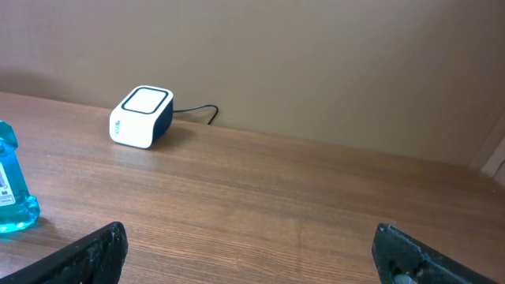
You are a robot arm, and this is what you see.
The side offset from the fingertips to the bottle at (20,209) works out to 0.26 m left.
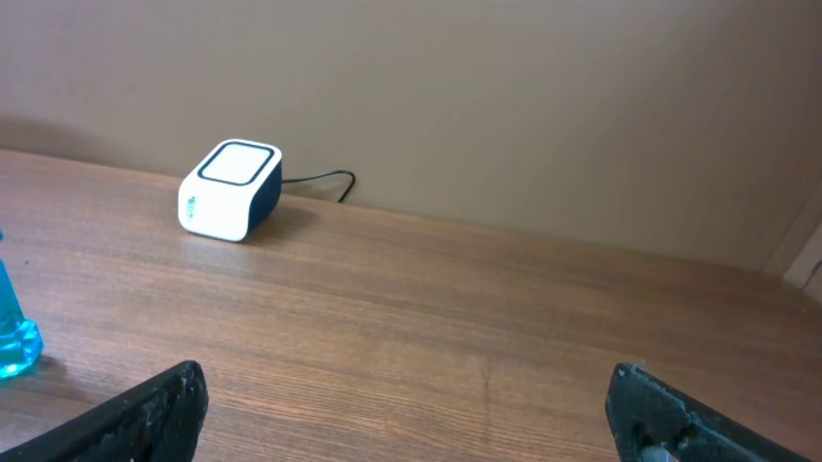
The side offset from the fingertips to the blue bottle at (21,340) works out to 0.27 m left.
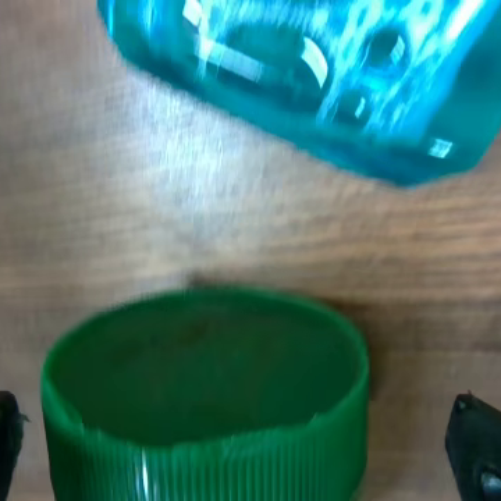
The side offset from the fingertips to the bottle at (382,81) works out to 0.02 m right.
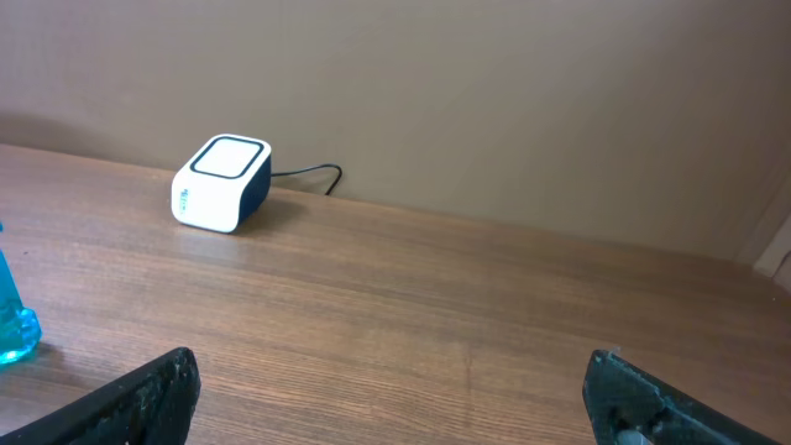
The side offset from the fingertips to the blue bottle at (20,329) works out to 0.27 m left.
